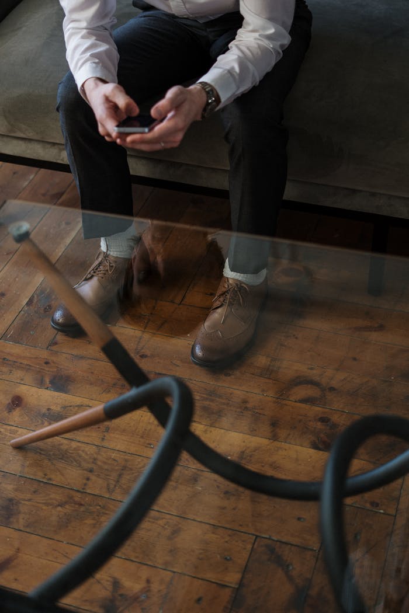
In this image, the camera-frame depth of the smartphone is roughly 7.3 feet.
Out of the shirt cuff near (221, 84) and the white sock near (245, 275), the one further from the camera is the shirt cuff.
